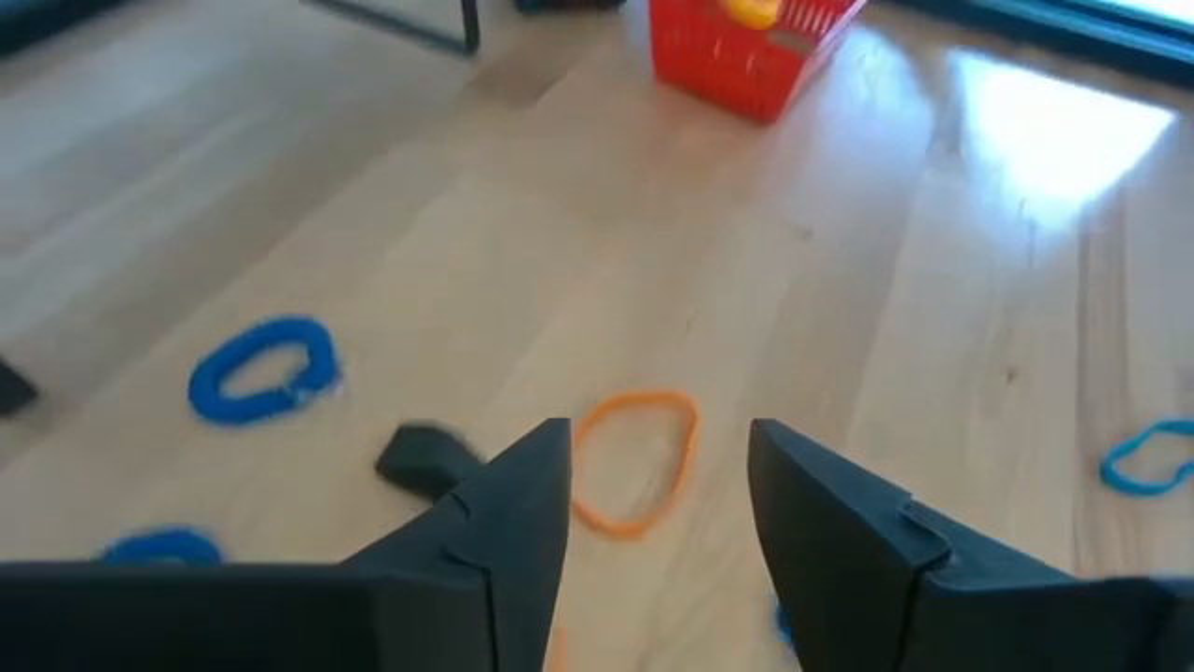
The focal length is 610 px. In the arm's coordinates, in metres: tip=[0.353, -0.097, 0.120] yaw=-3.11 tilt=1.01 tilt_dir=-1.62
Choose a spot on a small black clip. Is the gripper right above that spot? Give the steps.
Small black clip: at (420, 454)
Where the gripper would land: (589, 617)
Error right in the picture: about -0.065 m
Error up in the picture: about 0.051 m
Picture right, in the arm's axes = (cos(yaw), sin(yaw)) = (cos(-3.11), sin(-3.11)) = (-1.000, -0.032)
Picture up, in the arm's axes = (-sin(yaw), cos(yaw)) = (0.032, -1.000)
Move = error right * picture right + error up * picture up = -0.065 * (-1.000, -0.032) + 0.051 * (0.032, -1.000) = (0.067, -0.049) m
New position = tip + move = (0.353, -0.097) + (0.067, -0.049) = (0.420, -0.146) m
Distance to move = sqrt(0.067^2 + (-0.049)^2) = 0.083 m
Lined up (within 0.02 m)? 0.083 >= 0.02, so no
